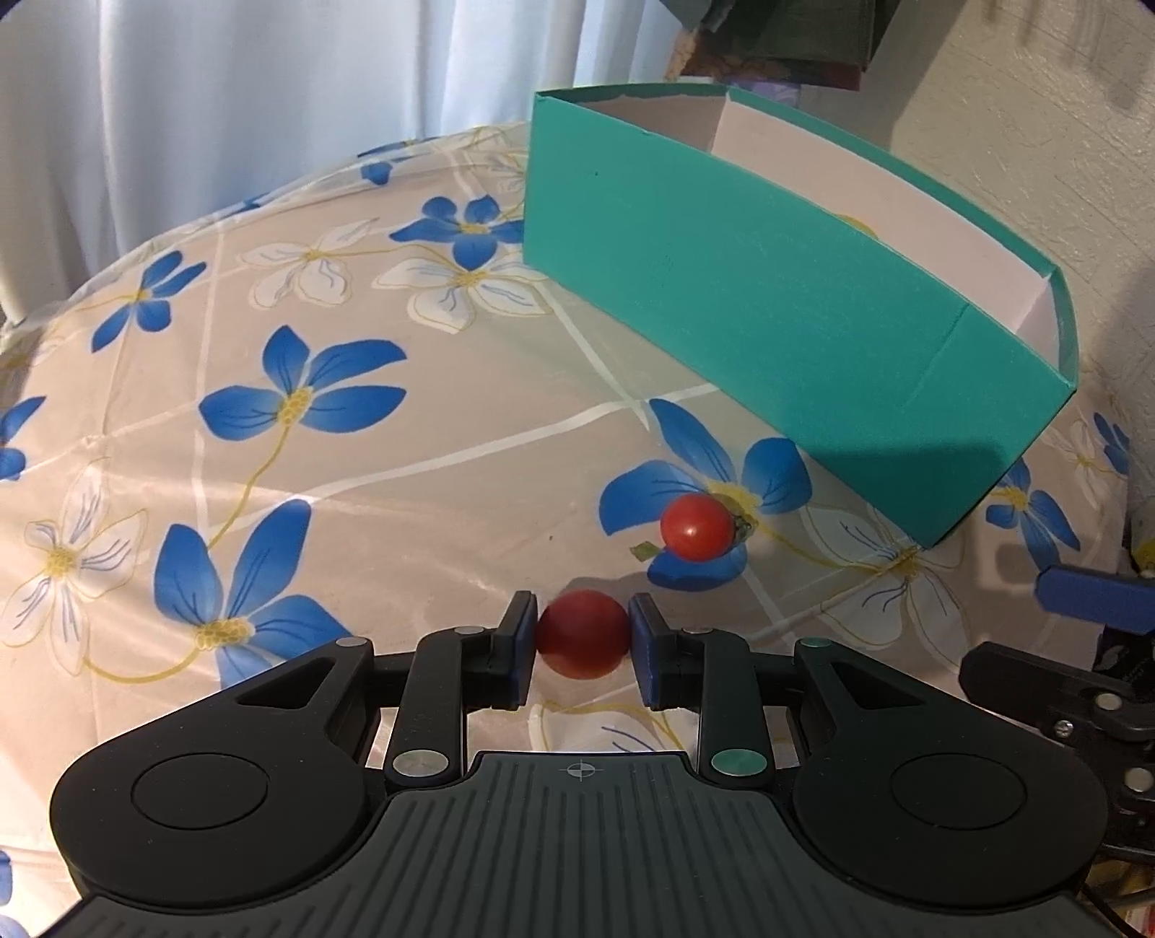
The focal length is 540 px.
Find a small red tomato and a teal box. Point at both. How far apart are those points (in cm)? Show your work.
Small red tomato: at (583, 630), depth ~ 14.1 cm
Teal box: at (844, 294), depth ~ 18.6 cm
Offset across the image ~ 15.3 cm
Depth offset = 18.6 - 14.1 = 4.5 cm
Total distance = sqrt(offset across the image**2 + depth offset**2) = sqrt(15.3**2 + 4.5**2) = 15.9 cm
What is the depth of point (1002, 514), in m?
0.238
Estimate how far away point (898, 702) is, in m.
0.071
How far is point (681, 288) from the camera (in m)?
0.245
